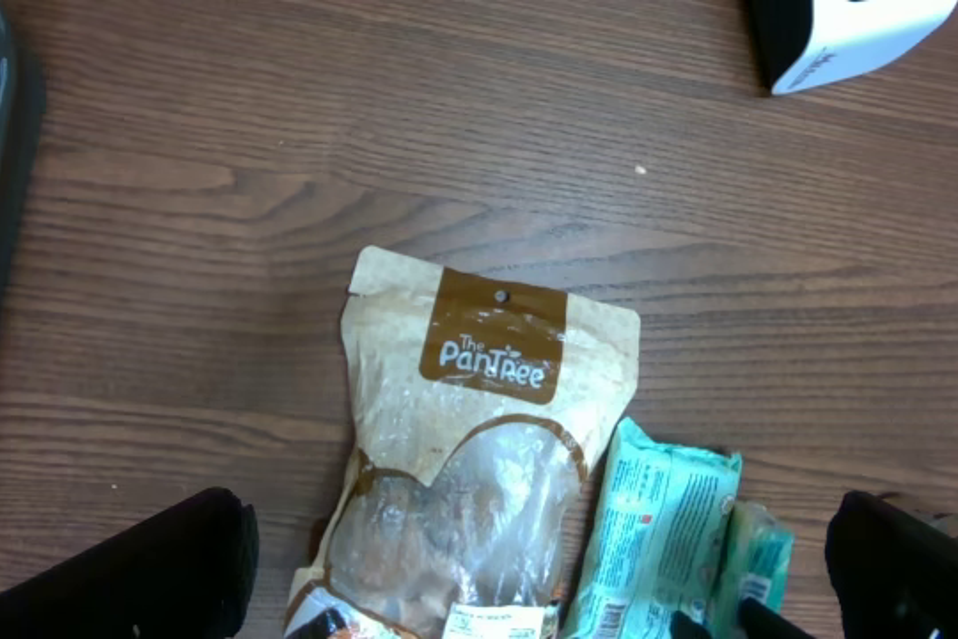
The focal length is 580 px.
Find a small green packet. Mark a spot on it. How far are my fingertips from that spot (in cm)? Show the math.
Where the fingertips would meet: at (518, 524), depth ≈ 9.5 cm
Small green packet: at (760, 540), depth ≈ 29.0 cm
Ahead = object depth − fingertip depth = 29.0 − 9.5 = 19.5 cm
Right of the fingertips ≈ 12.0 cm
Down from the fingertips ≈ 7.8 cm
Distance = √(ahead² + right² + down²) = √(19.5² + 12.0² + 7.8²) = 24.2 cm
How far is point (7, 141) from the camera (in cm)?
25.0
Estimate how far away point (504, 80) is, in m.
0.315
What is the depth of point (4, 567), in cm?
27.5
